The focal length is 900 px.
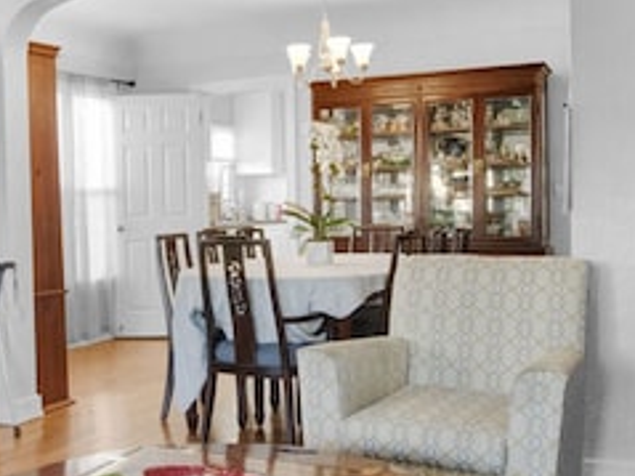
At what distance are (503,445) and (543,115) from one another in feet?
14.8

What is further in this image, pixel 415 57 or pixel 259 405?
pixel 415 57

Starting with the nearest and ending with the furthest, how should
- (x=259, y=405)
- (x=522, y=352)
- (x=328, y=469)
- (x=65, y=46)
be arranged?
1. (x=328, y=469)
2. (x=522, y=352)
3. (x=259, y=405)
4. (x=65, y=46)

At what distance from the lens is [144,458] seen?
225 centimetres

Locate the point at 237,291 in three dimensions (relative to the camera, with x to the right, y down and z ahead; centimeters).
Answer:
(-34, 22, 376)

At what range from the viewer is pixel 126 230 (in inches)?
291

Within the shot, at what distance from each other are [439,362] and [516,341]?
27cm

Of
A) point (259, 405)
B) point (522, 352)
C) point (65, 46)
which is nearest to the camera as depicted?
point (522, 352)

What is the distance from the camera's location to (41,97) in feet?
15.9

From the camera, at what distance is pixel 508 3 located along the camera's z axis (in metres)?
6.85

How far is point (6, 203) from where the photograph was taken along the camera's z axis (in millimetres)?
4346

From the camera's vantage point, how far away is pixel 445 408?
9.18 ft

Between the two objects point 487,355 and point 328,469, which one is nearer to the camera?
point 328,469

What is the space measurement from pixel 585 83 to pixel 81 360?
14.0 feet

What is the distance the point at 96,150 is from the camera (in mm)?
7259

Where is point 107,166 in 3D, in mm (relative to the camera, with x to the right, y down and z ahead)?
(-1762, -602, 7350)

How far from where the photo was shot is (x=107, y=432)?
421 centimetres

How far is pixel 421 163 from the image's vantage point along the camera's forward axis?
694cm

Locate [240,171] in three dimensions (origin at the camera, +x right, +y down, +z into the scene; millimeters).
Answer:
(-717, -605, 8142)

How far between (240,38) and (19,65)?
310 centimetres

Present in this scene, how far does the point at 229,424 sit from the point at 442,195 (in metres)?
3.13

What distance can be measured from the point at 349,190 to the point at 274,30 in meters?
1.42

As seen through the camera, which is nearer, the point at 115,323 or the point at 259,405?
the point at 259,405
